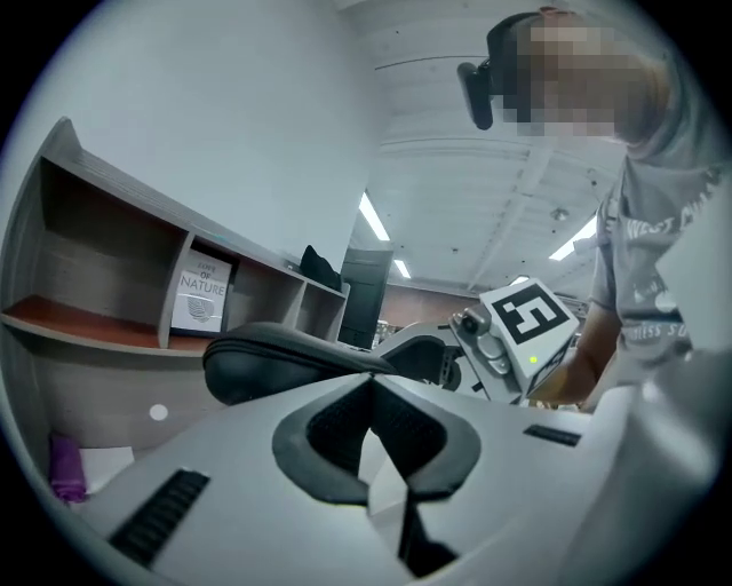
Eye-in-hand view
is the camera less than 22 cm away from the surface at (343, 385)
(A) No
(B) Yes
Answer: B
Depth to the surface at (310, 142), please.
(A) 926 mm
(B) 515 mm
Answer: B
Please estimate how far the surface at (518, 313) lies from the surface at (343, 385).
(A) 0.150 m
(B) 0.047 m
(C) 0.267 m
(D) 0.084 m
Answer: A
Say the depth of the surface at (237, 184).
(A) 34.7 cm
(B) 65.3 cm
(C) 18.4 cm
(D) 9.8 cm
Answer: A
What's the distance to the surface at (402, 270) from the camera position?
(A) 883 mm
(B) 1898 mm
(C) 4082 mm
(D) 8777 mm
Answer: C
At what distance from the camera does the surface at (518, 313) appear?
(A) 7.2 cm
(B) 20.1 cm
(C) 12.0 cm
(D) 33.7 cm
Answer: C
